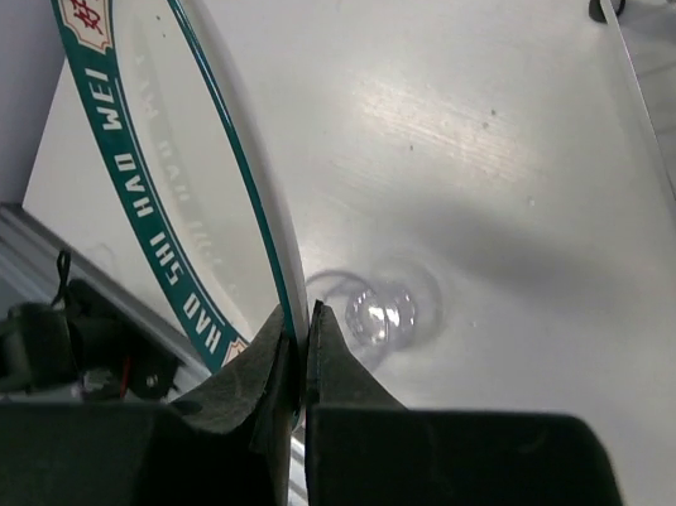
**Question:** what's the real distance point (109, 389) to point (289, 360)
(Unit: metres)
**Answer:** 0.57

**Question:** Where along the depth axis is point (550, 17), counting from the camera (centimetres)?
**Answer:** 39

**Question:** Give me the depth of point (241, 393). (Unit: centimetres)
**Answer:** 8

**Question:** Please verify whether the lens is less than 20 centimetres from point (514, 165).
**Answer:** Nope.

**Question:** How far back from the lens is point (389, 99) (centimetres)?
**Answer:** 45

